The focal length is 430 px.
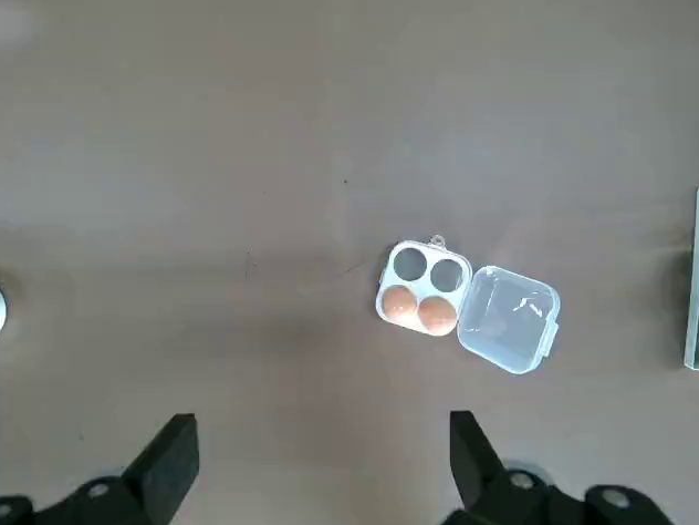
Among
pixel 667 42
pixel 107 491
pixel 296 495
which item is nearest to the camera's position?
pixel 107 491

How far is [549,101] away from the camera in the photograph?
0.51 metres

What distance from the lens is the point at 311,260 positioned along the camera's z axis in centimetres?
55.3

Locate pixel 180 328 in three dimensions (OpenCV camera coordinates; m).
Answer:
(-0.227, 0.088, 0.574)

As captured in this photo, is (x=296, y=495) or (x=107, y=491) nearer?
(x=107, y=491)

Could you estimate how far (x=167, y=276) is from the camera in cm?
56.8

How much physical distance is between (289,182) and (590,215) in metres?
0.38

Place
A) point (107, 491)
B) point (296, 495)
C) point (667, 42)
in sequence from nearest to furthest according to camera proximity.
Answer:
point (107, 491) < point (667, 42) < point (296, 495)

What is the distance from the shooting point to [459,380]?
0.56 meters

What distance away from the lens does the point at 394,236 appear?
54.3 cm

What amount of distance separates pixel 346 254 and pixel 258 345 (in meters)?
0.17

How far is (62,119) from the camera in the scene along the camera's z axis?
0.55 m

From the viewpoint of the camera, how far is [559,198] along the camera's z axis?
52.4cm

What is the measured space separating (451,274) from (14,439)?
0.65 meters

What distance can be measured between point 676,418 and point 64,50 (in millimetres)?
913

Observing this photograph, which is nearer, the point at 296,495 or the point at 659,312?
the point at 659,312

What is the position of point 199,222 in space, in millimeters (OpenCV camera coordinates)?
(-195, -53, 557)

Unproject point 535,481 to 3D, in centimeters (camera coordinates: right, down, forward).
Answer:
(4.2, 4.9, 9.5)

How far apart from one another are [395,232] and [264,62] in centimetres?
26.5

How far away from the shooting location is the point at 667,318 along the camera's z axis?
532 mm

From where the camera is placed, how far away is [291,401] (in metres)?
0.57

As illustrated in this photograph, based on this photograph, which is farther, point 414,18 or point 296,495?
point 296,495

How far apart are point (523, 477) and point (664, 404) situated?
593 mm
